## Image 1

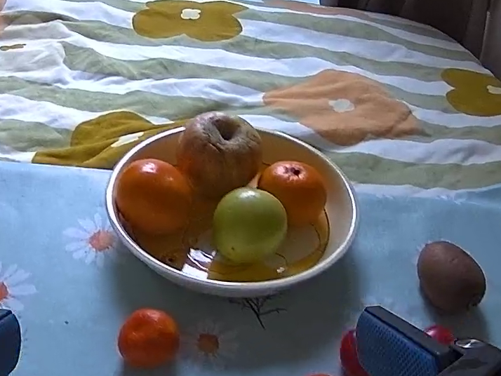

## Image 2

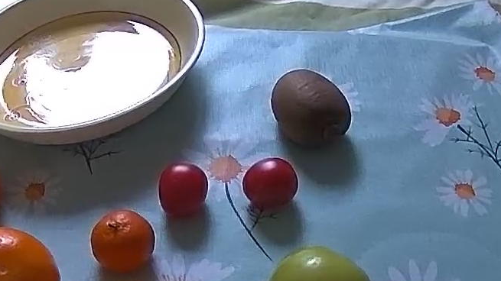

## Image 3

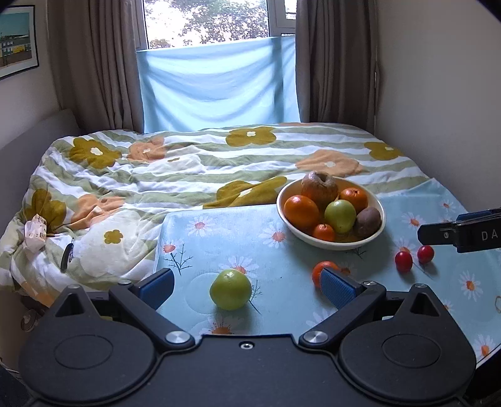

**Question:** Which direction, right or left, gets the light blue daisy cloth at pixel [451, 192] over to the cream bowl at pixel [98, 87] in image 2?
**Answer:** Left.

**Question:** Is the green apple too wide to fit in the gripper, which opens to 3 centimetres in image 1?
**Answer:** Yep.

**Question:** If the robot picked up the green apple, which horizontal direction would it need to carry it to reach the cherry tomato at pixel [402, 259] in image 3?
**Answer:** Right.

